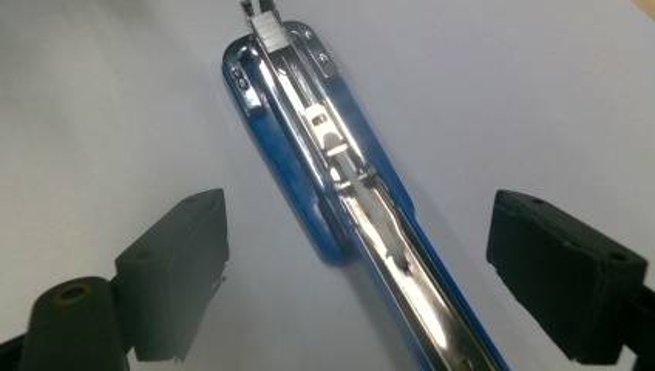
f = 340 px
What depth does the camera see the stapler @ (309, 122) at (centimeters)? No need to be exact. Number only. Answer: 15
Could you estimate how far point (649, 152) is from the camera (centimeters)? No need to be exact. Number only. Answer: 17
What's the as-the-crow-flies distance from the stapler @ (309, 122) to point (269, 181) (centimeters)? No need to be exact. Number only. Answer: 4
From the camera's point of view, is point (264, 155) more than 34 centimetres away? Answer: Nope
